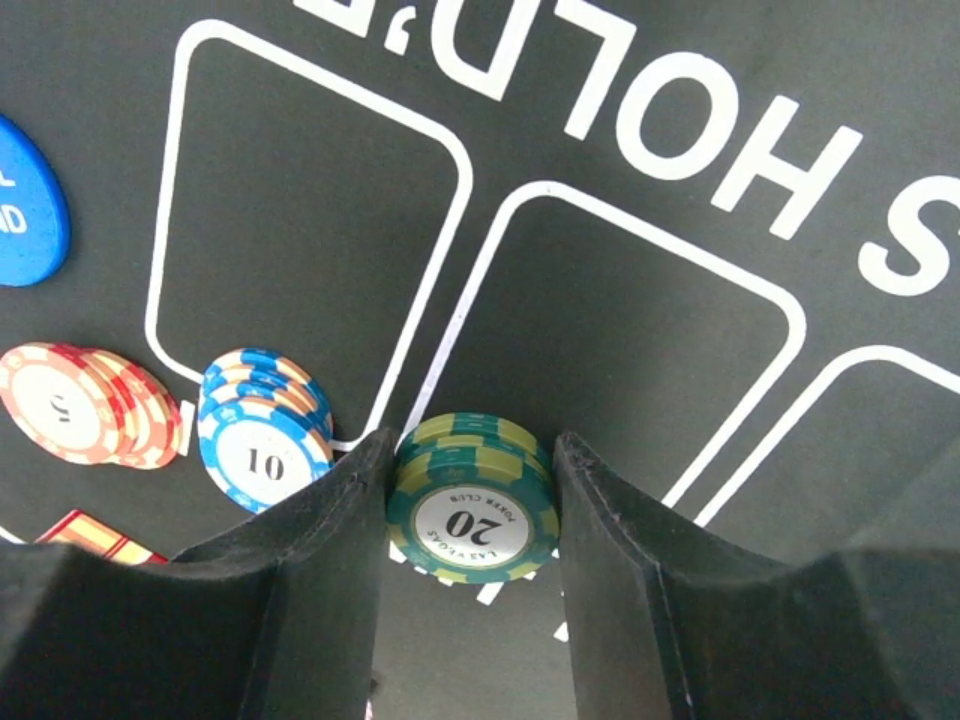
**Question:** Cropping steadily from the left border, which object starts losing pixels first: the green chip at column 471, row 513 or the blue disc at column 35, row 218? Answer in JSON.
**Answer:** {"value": "the blue disc"}

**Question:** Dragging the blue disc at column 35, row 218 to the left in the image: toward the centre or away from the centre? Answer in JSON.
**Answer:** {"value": "away from the centre"}

